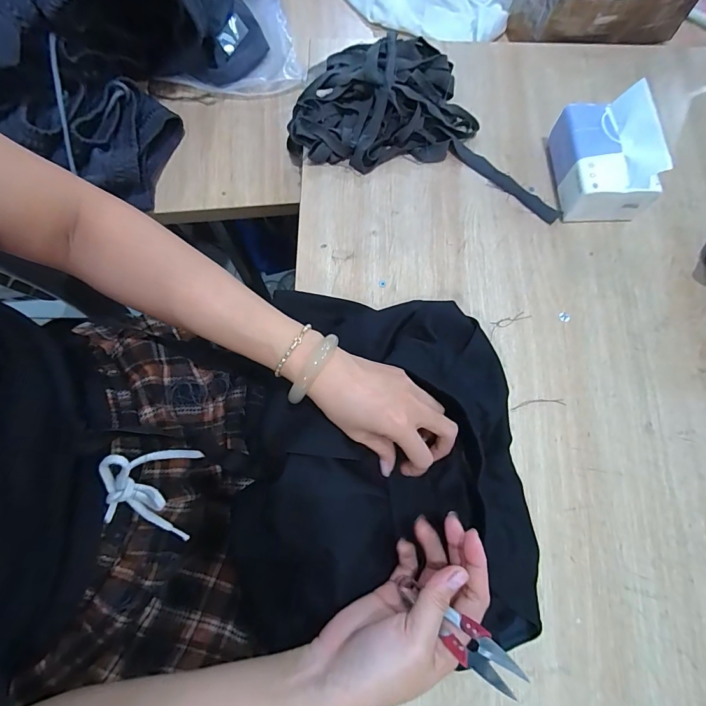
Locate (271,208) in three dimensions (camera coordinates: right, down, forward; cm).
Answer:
(-10.8, -19.2, 50.7)

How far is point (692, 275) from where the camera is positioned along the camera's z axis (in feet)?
1.449

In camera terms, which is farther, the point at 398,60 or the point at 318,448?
the point at 398,60

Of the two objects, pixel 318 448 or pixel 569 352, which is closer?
pixel 318 448

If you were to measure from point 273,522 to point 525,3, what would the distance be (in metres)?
0.751

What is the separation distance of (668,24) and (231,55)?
0.637m

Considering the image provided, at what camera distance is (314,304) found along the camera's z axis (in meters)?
0.410

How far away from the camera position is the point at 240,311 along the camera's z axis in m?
0.311

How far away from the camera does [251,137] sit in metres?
0.539

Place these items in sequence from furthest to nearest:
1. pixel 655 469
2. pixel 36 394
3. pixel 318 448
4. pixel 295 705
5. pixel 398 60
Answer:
pixel 398 60
pixel 655 469
pixel 318 448
pixel 36 394
pixel 295 705

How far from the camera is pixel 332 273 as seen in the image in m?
0.435

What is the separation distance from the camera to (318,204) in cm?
45.7

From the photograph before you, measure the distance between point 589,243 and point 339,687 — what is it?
48.8 cm

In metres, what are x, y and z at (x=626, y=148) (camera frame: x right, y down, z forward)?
(0.291, -0.218, 0.405)

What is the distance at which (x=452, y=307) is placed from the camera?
38.7cm

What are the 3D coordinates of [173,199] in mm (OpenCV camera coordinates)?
(-238, -204, 505)

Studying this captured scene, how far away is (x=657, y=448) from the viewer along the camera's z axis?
38.5 cm

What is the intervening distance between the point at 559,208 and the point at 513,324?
155 millimetres

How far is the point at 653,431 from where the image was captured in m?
0.391

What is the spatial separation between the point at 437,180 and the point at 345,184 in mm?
114

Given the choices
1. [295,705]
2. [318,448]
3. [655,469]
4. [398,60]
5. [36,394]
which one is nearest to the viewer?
[295,705]

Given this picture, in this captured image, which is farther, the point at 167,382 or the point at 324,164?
the point at 324,164

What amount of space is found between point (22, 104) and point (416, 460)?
0.546 meters
